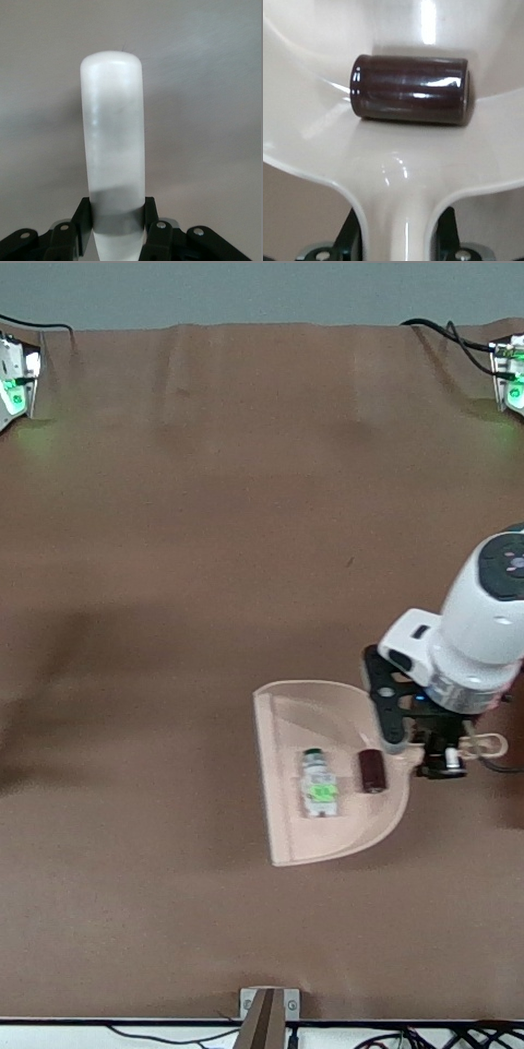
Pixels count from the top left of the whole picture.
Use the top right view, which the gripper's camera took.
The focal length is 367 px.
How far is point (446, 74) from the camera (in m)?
0.170
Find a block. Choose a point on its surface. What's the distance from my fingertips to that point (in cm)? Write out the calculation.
Where the fingertips would meet: pixel (401, 241), depth: about 16.4 cm
Block: pixel (411, 90), depth: about 17.2 cm
Forward = object depth - fingertip depth = 17.2 - 16.4 = 0.8 cm
Right of the fingertips: about 0.4 cm
Down from the fingertips: about -6.8 cm
Total distance = sqrt(forward^2 + right^2 + down^2) = sqrt(0.8^2 + 0.4^2 + (-6.8)^2) = 6.9 cm
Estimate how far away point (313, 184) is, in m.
0.362
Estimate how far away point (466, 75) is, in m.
0.170
